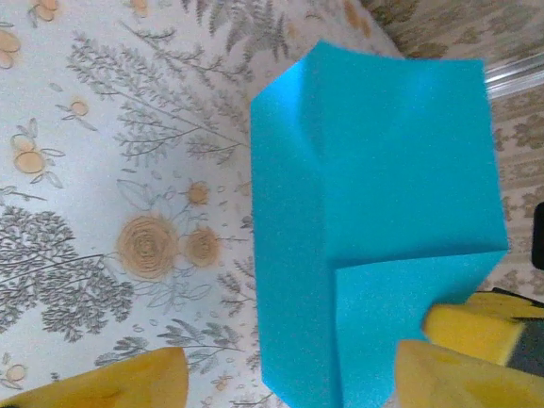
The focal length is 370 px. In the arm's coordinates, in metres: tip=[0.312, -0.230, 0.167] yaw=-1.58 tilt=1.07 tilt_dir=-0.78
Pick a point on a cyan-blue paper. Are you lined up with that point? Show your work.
Cyan-blue paper: at (378, 214)
Spot straight below the gripper: (60, 339)
Gap right in the picture ≈ 0.073 m
Gap up in the picture ≈ 0.055 m
Picture right, in the arm's axes = (cos(yaw), sin(yaw)) = (cos(-1.58), sin(-1.58)) = (-0.009, -1.000)
Picture up, in the arm's axes = (-sin(yaw), cos(yaw)) = (1.000, -0.009)
Move = gap right × picture right + gap up × picture up = 0.073 × (-0.009, -1.000) + 0.055 × (1.000, -0.009) = (0.054, -0.073) m
Goal = tip + move = (0.312, -0.230) + (0.054, -0.073) = (0.366, -0.303) m
Length of the move = √(0.054² + (-0.073)²) = 0.091 m
Lined up (within 0.02 m)? 0.091 ≥ 0.02, so no
